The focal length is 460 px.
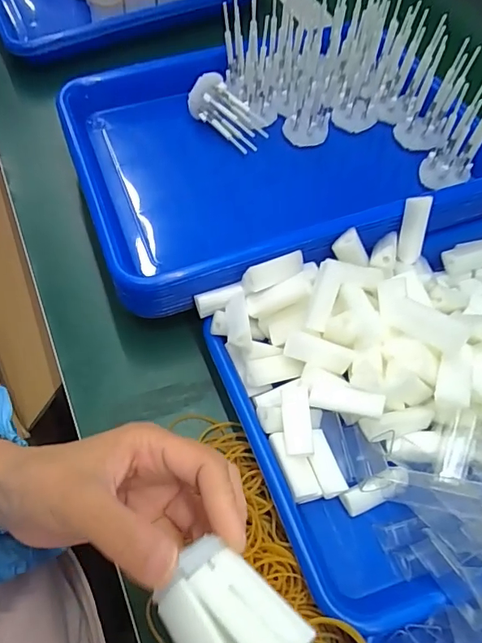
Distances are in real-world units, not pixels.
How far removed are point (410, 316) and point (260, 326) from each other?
4.10 inches

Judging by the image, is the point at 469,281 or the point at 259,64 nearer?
the point at 469,281

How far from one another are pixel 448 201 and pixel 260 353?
0.195 m

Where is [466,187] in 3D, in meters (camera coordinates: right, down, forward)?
(0.169, -0.097, 0.400)

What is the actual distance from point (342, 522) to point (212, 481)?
0.493ft

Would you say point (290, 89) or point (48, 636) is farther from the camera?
point (290, 89)

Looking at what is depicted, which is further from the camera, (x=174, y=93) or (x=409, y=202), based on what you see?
(x=174, y=93)

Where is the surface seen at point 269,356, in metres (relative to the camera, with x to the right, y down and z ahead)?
(0.019, 0.029, 0.342)

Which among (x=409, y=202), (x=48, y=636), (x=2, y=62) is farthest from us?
(x=2, y=62)

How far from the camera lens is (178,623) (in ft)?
0.530

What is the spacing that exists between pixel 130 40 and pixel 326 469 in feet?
1.801

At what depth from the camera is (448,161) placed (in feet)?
1.369

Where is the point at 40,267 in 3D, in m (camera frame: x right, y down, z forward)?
(-0.187, -0.047, 0.418)

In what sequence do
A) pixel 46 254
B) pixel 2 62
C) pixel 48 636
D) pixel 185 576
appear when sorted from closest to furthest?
1. pixel 185 576
2. pixel 48 636
3. pixel 46 254
4. pixel 2 62

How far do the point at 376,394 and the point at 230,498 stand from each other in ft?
0.474

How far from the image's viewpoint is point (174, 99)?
47.8cm

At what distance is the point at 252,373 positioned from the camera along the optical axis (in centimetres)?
33.2

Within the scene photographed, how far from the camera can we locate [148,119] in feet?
1.565

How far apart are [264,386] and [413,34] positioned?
1.098ft

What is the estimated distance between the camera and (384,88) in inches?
18.51

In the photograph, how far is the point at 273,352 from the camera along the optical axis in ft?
1.132

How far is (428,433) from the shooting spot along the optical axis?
32.2 cm

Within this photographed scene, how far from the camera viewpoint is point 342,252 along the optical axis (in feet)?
1.189
